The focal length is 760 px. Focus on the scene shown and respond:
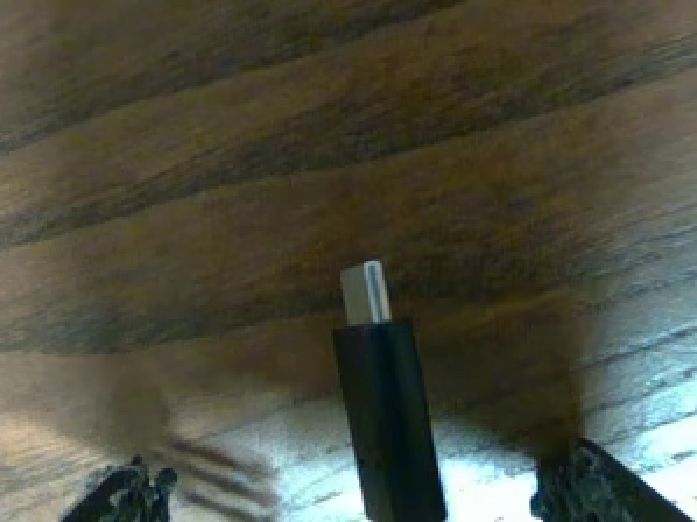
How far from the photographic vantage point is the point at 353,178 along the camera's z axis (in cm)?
8.8

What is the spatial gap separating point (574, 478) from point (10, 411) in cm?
7.6

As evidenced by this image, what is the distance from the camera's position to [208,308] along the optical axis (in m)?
0.096

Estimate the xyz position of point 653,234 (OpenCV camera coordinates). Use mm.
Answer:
(35, -3, 86)

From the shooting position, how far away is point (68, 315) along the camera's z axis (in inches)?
3.89

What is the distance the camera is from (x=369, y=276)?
0.297 ft

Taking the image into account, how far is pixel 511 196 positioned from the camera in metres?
0.087

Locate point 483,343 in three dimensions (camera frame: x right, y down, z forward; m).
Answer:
(0.016, 0.010, 0.093)

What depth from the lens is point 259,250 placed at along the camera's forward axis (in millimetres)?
92

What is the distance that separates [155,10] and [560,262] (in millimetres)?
55

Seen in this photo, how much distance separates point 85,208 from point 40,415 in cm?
3.2

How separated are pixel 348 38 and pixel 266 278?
3.0 cm

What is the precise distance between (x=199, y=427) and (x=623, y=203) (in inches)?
2.40

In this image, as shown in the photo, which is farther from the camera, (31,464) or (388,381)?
(31,464)

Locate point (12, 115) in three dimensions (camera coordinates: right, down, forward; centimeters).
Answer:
(-4.1, -1.8, 9.1)

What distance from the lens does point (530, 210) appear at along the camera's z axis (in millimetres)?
87

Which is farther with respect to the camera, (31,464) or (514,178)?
(31,464)

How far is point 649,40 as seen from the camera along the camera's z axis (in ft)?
0.260

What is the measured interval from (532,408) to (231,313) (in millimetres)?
39

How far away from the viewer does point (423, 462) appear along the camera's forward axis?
8.6 centimetres

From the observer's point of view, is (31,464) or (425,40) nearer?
(425,40)
